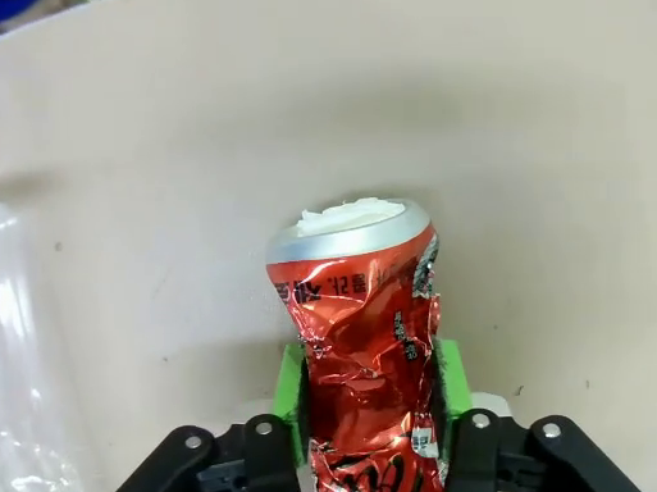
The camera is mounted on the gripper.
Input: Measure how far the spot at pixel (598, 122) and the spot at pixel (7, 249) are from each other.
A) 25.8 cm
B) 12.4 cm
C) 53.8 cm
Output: A)
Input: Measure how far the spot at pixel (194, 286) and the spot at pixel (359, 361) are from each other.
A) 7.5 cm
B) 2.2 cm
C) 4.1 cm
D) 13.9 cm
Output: A)
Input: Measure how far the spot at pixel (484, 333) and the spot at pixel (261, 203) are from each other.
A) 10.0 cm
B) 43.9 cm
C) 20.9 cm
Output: A)
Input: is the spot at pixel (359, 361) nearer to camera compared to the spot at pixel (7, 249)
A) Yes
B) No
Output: A)
